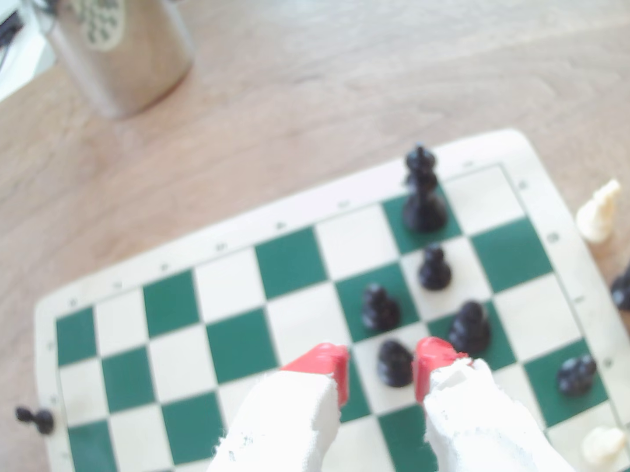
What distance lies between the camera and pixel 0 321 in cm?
32.8

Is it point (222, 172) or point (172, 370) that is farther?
point (222, 172)

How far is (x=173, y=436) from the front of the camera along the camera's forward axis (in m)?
0.26

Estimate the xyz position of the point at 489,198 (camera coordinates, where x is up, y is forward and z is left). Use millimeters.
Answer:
(21, 286, -95)

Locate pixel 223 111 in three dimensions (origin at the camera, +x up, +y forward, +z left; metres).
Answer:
(0.087, 0.366, 0.066)

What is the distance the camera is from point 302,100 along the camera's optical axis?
354 millimetres

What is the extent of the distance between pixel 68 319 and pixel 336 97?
23.1 centimetres

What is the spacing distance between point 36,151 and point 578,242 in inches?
16.72

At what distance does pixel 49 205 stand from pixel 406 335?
285mm

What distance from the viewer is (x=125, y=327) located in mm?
299

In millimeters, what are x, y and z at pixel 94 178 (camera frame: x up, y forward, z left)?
(44, 367, 166)

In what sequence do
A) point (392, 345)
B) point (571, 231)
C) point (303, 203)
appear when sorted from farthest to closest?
point (303, 203), point (571, 231), point (392, 345)

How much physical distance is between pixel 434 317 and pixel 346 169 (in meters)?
0.10

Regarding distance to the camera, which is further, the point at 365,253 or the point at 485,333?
the point at 365,253

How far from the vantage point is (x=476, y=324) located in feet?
0.74

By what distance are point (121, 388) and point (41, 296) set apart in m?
0.10

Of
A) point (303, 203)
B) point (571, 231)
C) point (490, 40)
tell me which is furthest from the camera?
point (490, 40)

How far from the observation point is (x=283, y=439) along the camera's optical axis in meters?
0.09

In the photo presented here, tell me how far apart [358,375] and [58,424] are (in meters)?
0.19

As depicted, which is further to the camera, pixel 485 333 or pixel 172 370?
pixel 172 370

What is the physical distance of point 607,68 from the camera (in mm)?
315

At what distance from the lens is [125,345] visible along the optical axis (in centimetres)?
29.3

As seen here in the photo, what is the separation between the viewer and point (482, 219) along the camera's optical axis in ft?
0.92
